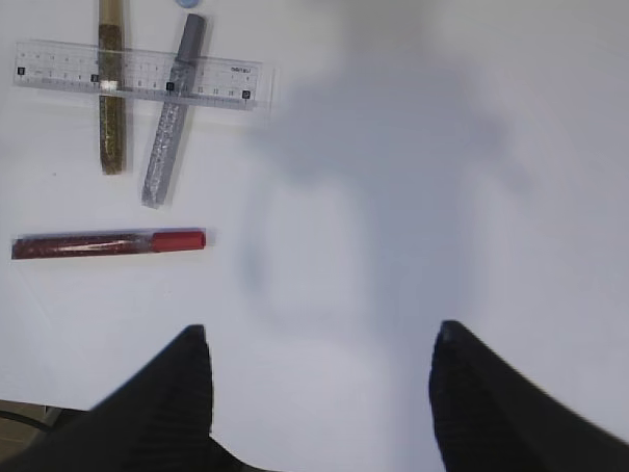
Say how far the tool tip is from the ruler.
A. 28.5 cm
B. 14.6 cm
-> A. 28.5 cm
Side offset from my fingertips to the red glue?
A. left by 13.7 cm
B. right by 13.7 cm
-> A. left by 13.7 cm
